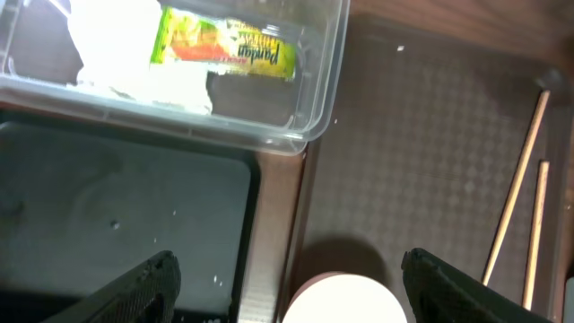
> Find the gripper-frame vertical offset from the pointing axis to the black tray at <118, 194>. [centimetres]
Down: 8.4 cm
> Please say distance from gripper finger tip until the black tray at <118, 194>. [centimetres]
25.8 cm
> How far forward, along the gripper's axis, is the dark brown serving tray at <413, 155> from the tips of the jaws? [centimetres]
22.7 cm
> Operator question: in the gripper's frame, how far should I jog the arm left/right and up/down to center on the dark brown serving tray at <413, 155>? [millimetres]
Right: 140 mm, down: 65 mm
